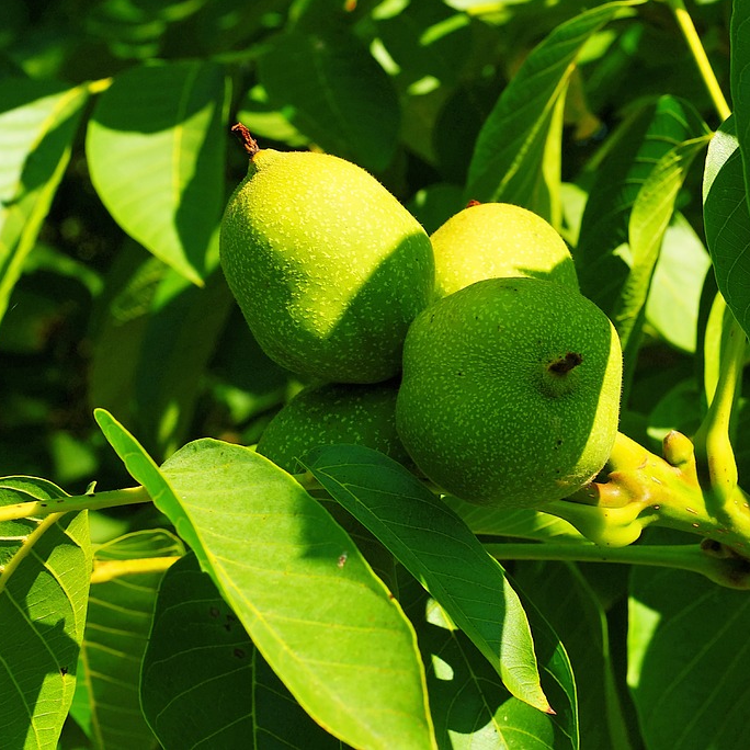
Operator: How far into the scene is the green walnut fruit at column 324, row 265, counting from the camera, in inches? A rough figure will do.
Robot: 13
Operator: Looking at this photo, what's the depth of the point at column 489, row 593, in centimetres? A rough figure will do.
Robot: 31
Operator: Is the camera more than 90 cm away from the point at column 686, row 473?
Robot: Nope
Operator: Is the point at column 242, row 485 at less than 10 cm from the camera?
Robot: Nope
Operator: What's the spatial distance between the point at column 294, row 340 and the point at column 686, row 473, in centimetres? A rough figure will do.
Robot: 8
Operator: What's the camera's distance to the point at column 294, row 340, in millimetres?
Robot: 339
